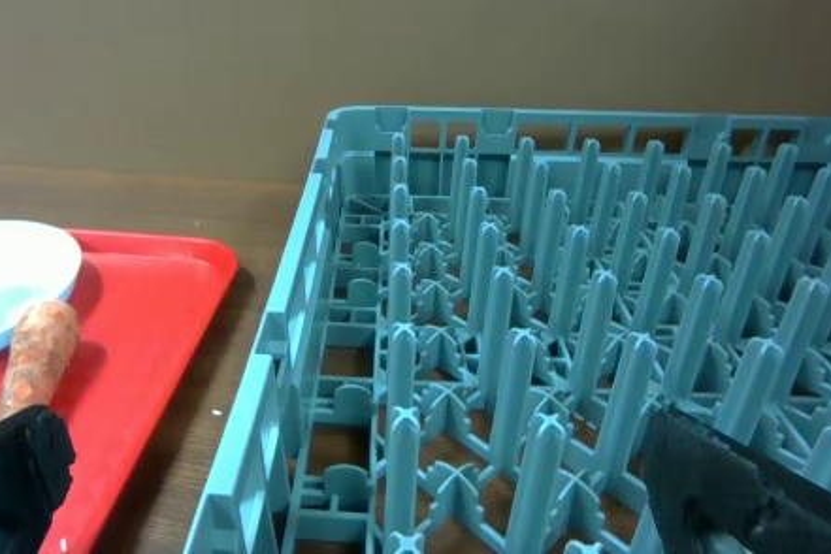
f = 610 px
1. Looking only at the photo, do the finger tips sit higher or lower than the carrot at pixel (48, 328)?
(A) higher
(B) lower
(B)
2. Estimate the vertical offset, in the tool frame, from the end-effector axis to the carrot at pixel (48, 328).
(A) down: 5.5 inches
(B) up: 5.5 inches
(A)
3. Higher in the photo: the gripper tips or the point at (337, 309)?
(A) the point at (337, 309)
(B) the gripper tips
(A)
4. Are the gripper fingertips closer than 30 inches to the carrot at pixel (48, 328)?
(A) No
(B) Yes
(B)
